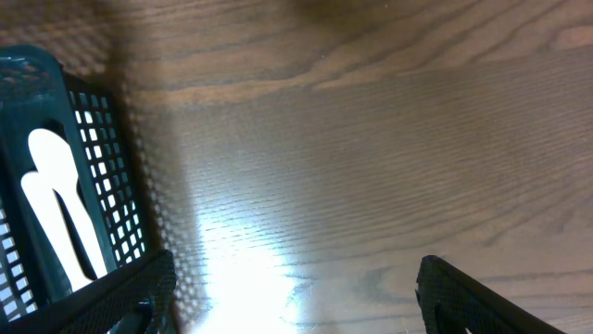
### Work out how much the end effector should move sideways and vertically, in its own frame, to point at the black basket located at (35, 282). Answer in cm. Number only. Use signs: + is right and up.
(-22.7, -13.0)

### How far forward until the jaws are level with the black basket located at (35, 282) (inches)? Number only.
4.8

